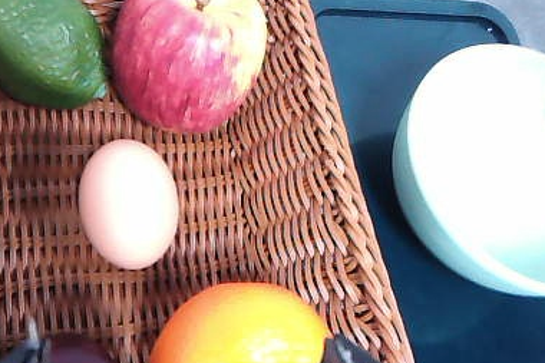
Determine whether the egg is narrower than 6.8 centimeters. Write 1 for yes and 0 for no.
Answer: 1
What is the distance between the egg located at 126,190 and the avocado located at 9,17, measured point to point? Report lengths in centimeters.
Answer: 8.8 centimeters
